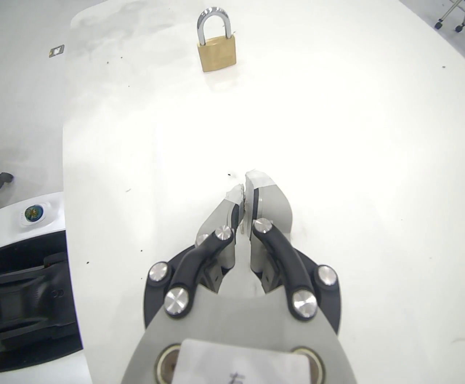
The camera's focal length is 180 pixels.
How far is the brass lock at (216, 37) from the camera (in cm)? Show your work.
Physical span ≈ 4.1 cm
Endpoints: (198, 41), (233, 34)
Span in the image = √((233 − 198)² + (41 − 34)²) = 36 px
Distance from the camera = focal length × physical span / span in the image = 180 × 4.1 / 36 = 20.5 cm
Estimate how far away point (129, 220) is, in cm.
15.9
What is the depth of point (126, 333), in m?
0.126
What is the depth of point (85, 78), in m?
0.231
